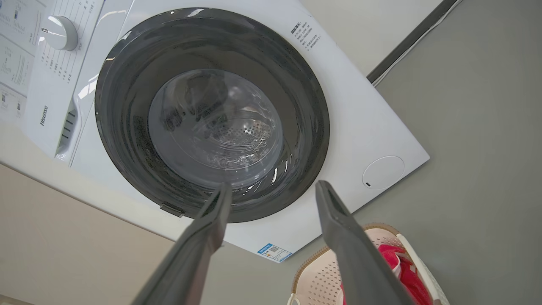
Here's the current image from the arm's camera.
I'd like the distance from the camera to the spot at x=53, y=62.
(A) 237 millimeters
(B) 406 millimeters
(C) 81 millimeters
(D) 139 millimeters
(B)
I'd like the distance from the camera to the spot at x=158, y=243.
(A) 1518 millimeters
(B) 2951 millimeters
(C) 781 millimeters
(A)
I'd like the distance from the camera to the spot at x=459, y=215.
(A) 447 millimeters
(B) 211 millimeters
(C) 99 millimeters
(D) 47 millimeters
(A)
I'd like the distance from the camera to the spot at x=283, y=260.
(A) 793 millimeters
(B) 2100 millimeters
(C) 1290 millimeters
(A)
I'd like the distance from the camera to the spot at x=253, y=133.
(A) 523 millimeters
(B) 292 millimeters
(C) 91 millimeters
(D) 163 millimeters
(A)
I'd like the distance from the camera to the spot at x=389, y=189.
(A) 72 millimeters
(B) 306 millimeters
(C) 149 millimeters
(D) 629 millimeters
(D)
